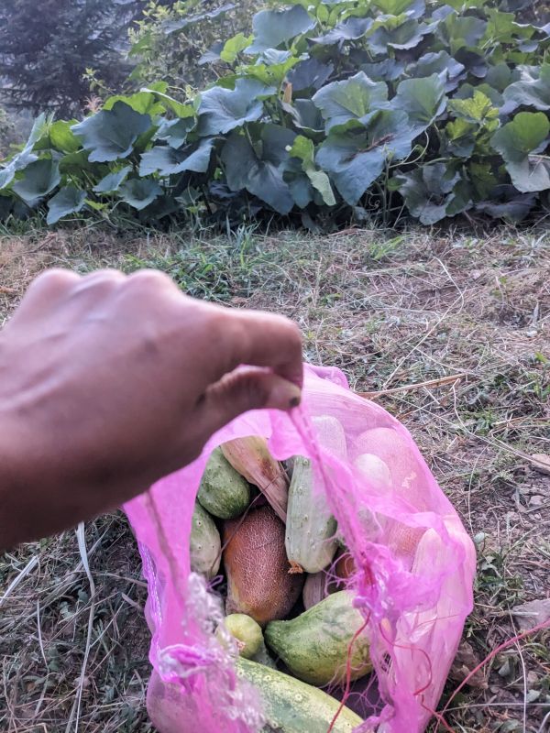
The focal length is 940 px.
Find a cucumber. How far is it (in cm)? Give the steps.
Location: (308, 522)
Edge pixels: (302, 456), (313, 574)
Size in pixels = sqrt((313 - 302)^2 + (574 - 456)^2) = 119 px
True size ≈ 13.6 cm
Depth = focal length * true size / size in pixels = 940 * 13.6 / 119 = 107.4 cm
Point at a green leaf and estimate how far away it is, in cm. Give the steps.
Location: (364, 151)
Edge pixels: (331, 178), (406, 117)
Size in pixels = sqrt((406 - 331)^2 + (178 - 117)^2) = 97 px
True size ≈ 23.6 cm
Depth = focal length * true size / size in pixels = 940 * 23.6 / 97 = 228.7 cm
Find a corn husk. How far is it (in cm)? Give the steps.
Location: (259, 470)
Edge pixels: (236, 438), (285, 521)
Size in pixels = sqrt((285 - 236)^2 + (521 - 438)^2) = 96 px
True size ≈ 11.9 cm
Depth = focal length * true size / size in pixels = 940 * 11.9 / 96 = 116.5 cm
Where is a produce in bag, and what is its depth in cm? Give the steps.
Location: (258, 567)
Edge pixels: (249, 511), (267, 622)
Size in pixels = sqrt((267 - 249)^2 + (622 - 511)^2) = 112 px
True size ≈ 13.3 cm
Depth = focal length * true size / size in pixels = 940 * 13.3 / 112 = 111.6 cm
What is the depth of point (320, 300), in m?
1.863
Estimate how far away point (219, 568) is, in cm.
114.8
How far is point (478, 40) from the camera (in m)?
2.598
